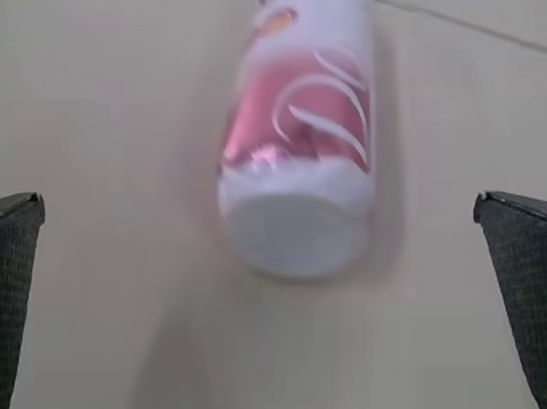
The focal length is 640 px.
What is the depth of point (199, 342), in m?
0.142
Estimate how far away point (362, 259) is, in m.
0.164
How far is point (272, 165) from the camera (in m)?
0.138
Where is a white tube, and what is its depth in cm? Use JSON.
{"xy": [301, 135], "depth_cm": 14.2}
